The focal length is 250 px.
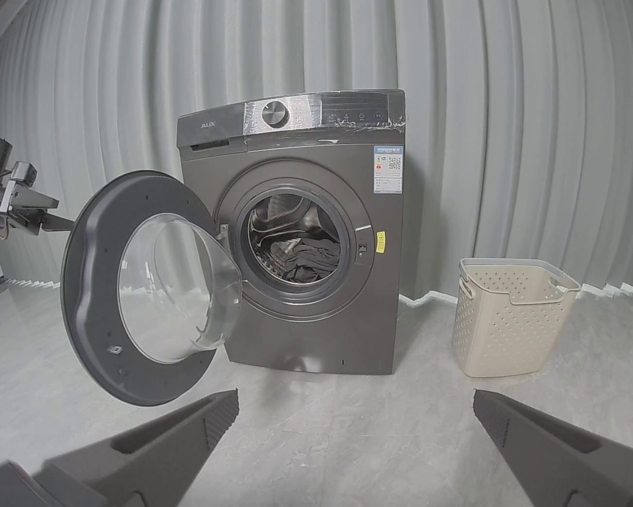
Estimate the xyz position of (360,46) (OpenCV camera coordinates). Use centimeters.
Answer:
(15.7, -85.9, 86.7)

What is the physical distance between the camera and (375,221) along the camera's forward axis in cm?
59.8

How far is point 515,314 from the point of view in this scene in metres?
0.582

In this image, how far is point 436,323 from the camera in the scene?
102.2cm

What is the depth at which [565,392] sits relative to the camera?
52.3 cm

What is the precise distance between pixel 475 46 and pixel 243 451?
1.680 metres

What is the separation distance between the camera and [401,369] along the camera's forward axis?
0.799m

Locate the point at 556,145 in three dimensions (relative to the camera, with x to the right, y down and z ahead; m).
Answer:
(1.122, -0.544, 0.831)

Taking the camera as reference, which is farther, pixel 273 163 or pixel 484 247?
pixel 484 247

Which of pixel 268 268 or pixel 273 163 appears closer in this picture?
pixel 273 163

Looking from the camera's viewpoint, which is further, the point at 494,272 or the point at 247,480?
the point at 494,272

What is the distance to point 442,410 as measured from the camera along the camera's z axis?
2.008 ft

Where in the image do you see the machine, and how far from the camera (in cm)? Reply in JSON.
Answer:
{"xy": [302, 138], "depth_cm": 55.9}

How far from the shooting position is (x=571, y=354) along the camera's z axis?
2.168ft

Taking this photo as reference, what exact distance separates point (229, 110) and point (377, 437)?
93.1 centimetres

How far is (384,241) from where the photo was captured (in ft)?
1.996

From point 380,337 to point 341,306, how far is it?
15.5 cm

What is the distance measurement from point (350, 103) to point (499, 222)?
37.95 inches
